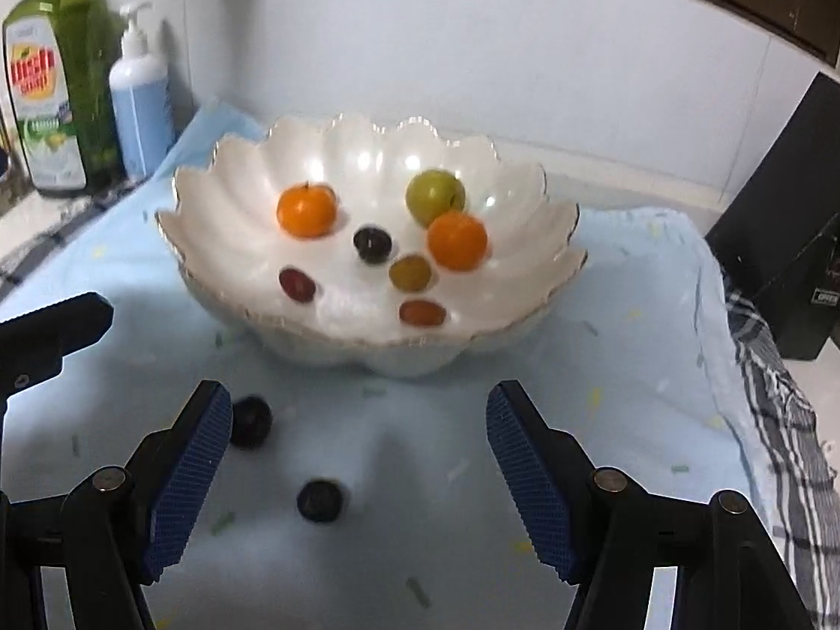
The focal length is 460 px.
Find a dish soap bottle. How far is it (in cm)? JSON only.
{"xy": [58, 37], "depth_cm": 31.9}
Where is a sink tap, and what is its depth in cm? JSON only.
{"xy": [16, 182], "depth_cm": 44.5}
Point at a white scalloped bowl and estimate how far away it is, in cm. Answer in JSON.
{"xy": [225, 236], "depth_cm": 33.6}
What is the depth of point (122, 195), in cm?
41.1
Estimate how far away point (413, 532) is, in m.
0.19
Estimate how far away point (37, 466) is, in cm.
19.0
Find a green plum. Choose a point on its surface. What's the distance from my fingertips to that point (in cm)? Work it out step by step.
Where the fingertips would meet: pixel (363, 387), depth ≈ 12.9 cm
Green plum: pixel (433, 193), depth ≈ 36.2 cm
Forward = object depth - fingertip depth = 36.2 - 12.9 = 23.3 cm
Right of the fingertips ≈ 5.8 cm
Down from the fingertips ≈ -9.0 cm
Distance = sqrt(forward^2 + right^2 + down^2) = sqrt(23.3^2 + 5.8^2 + (-9.0)^2) = 25.6 cm
